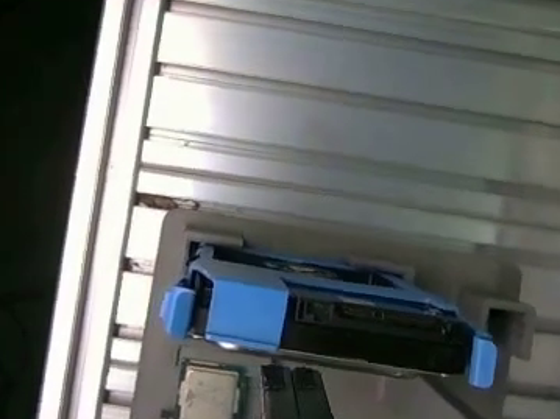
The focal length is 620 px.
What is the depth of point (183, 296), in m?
0.21
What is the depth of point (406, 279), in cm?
33.0
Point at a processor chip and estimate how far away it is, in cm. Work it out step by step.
Pixel: (209, 388)
Endpoints: (178, 393), (239, 399)
Apparent span = sqrt((239 - 178)^2 + (399 - 393)^2) = 61 px
Physical span: about 3.4 cm
Distance = focal length * physical span / apparent span = 620 * 3.4 / 61 = 34.6 cm
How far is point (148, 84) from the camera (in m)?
0.38
